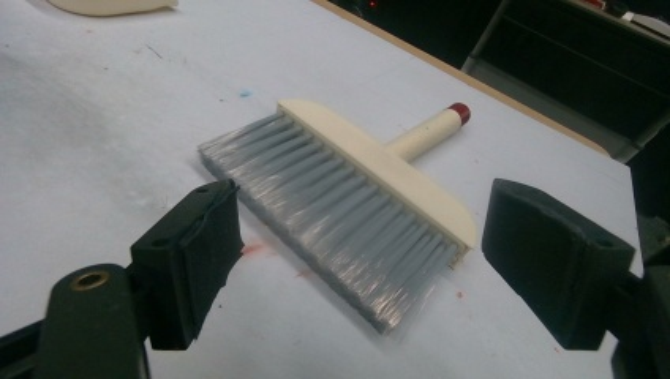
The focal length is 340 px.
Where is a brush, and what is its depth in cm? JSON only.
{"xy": [348, 206], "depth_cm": 19.9}
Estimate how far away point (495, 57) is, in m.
1.491
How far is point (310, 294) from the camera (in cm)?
16.7
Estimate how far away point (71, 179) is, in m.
0.176
